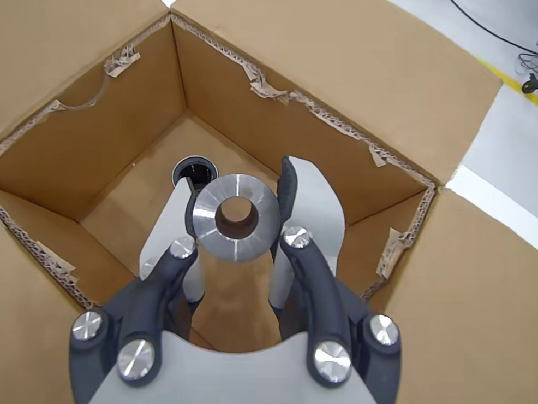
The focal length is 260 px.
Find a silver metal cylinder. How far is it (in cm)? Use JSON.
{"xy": [244, 240], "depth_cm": 10.3}
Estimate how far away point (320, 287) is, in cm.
7.1
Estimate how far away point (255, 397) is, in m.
0.049
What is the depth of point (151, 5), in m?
0.242
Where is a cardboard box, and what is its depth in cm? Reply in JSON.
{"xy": [66, 89], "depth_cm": 21.2}
